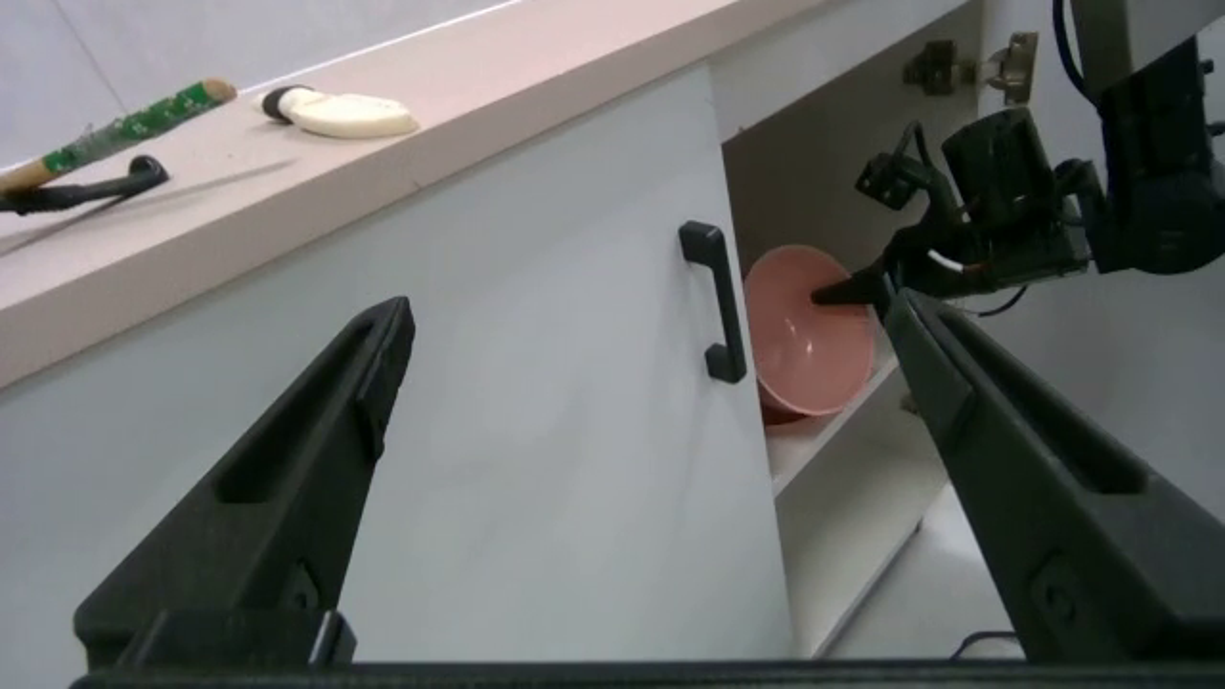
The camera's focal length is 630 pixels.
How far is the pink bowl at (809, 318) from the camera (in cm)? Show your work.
True size ≈ 15.1 cm
Endpoints: (799, 246), (823, 414)
Apparent size = sqrt((823 - 799)^2 + (414 - 246)^2) = 170 px
Distance = focal length * true size / apparent size = 630 * 15.1 / 170 = 56.0 cm
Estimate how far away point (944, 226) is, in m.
0.468
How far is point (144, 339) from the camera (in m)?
0.184
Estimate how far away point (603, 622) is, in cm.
35.9
